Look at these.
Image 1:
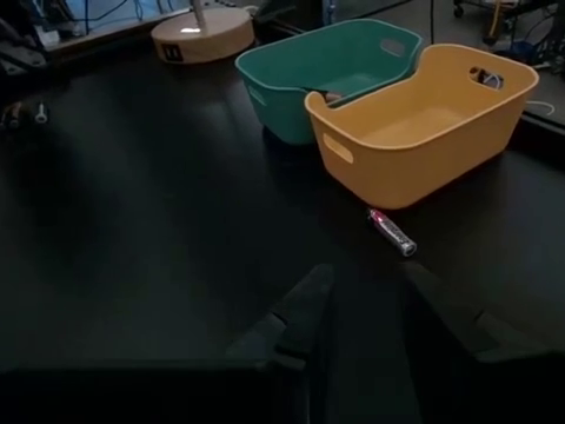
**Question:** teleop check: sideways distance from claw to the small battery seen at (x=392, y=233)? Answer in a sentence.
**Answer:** The horizontal offset in the image from the tool tip to the small battery seen at (x=392, y=233) is 3.3 cm right.

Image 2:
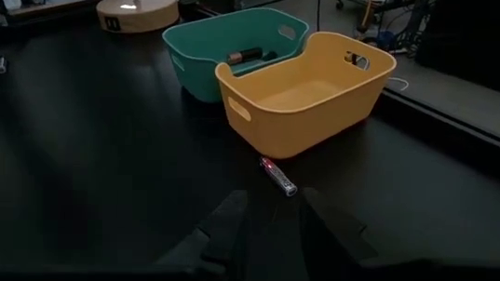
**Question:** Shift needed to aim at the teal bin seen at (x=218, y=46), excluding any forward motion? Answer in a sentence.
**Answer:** Depth aside, aligning with the teal bin seen at (x=218, y=46) needs a move of 3.8 cm left and 4.3 cm up.

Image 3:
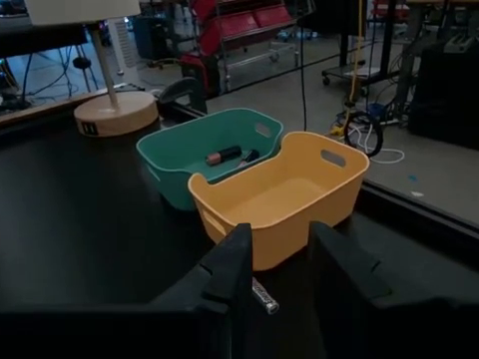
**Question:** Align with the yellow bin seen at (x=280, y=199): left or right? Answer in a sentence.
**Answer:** Relative to the end effector, the yellow bin seen at (x=280, y=199) falls on the right.

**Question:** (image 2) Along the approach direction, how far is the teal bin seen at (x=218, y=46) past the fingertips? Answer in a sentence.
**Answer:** The teal bin seen at (x=218, y=46) lies ahead of the gripper tips, along the gripper axis, by 32.4 cm.

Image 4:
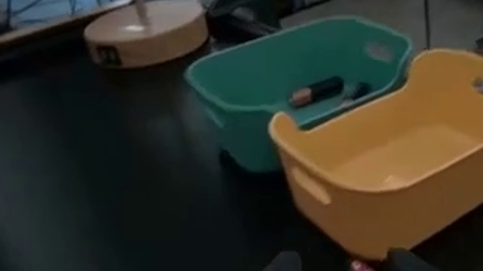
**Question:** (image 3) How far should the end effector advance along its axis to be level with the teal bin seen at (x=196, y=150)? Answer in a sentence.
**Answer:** Moving straight along its axis, the tool tip reaches the level of the teal bin seen at (x=196, y=150) after 31.4 cm.

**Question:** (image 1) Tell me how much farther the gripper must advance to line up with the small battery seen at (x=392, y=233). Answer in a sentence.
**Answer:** For the fingertips to be even with the small battery seen at (x=392, y=233), the arm must advance 12.5 cm.

